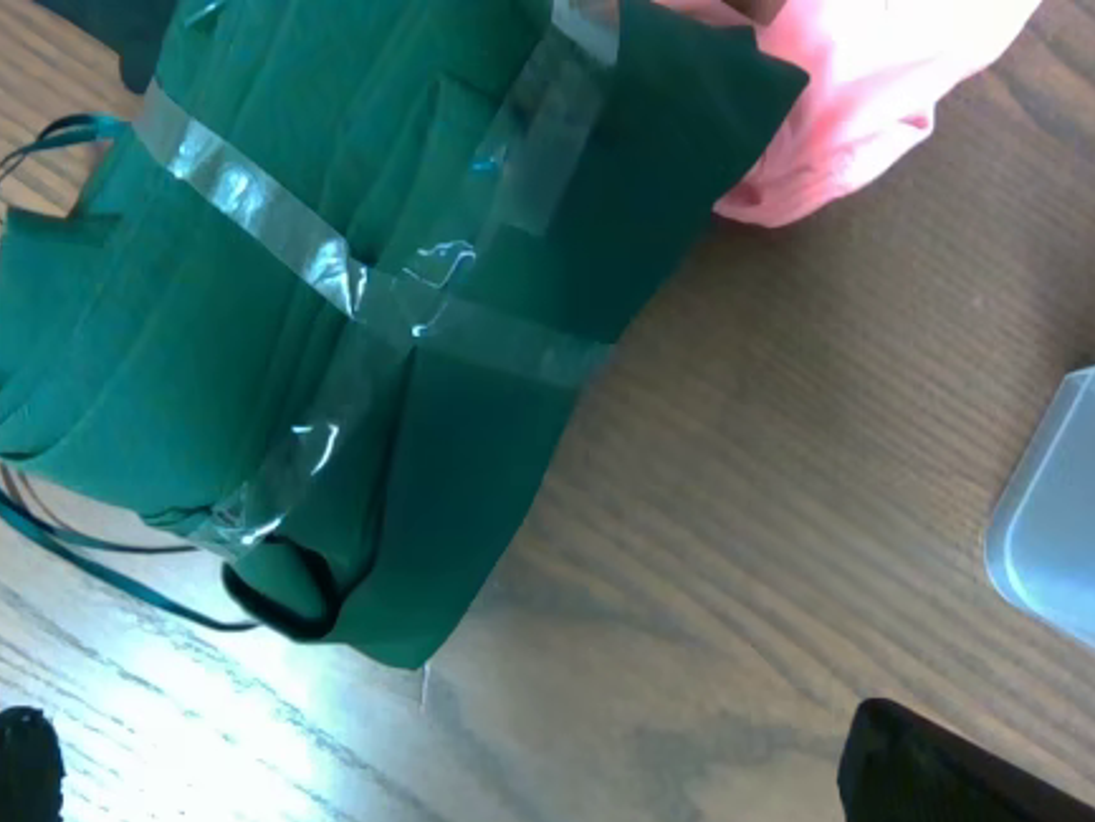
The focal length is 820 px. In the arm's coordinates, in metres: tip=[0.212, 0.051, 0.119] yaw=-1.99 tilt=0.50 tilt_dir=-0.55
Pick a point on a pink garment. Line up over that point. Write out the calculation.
Pink garment: pixel (886, 51)
Spot straight below the gripper: (400, 614)
Error right in the image ~ 0.124 m
Error up in the image ~ 0.144 m
Image right, in the arm's axes = (cos(yaw), sin(yaw)) = (cos(-1.99), sin(-1.99)) = (-0.407, -0.913)
Image up, in the arm's axes = (-sin(yaw), cos(yaw)) = (0.913, -0.407)
Move = error right * image right + error up * image up = 0.124 * (-0.407, -0.913) + 0.144 * (0.913, -0.407) = (0.081, -0.172) m
Target = tip + move = (0.212, 0.051) + (0.081, -0.172) = (0.293, -0.121) m
Distance to move = sqrt(0.081**2 + (-0.172)**2) = 0.190 m
Lined up before moving (within 0.02 m)? 0.190 >= 0.02, so no
